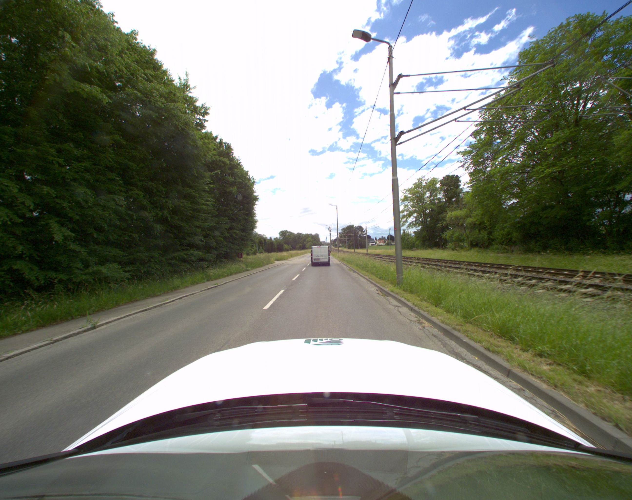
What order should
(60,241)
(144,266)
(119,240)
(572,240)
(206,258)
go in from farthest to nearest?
1. (572,240)
2. (206,258)
3. (144,266)
4. (119,240)
5. (60,241)

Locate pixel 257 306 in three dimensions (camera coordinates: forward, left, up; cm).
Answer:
(665, 178, -160)

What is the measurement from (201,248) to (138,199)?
8637 mm

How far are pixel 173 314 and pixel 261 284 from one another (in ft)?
16.6

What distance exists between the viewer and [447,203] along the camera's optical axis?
154 ft

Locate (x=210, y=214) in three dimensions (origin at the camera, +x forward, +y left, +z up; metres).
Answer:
(19.12, 8.90, 2.67)

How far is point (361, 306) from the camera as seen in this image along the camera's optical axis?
20.9ft

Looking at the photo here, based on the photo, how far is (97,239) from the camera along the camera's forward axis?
405 inches

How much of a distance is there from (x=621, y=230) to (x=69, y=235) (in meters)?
32.0

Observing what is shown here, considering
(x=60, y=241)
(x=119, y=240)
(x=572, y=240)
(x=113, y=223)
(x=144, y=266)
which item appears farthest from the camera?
(x=572, y=240)

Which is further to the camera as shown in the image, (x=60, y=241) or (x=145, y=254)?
(x=145, y=254)

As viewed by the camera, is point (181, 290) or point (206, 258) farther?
point (206, 258)

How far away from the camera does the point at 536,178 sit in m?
17.5

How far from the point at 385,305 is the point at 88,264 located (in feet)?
37.6

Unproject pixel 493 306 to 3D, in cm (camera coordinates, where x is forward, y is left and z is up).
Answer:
(396, -290, -96)

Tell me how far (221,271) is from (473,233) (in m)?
30.9

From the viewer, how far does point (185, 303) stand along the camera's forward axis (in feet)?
26.0

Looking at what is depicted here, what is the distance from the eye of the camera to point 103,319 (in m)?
6.02

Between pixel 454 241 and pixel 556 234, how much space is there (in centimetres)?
1547

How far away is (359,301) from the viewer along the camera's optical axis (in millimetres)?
6951

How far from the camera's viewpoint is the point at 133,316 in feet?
21.3

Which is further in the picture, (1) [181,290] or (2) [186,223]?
(2) [186,223]

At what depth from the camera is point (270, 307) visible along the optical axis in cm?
660
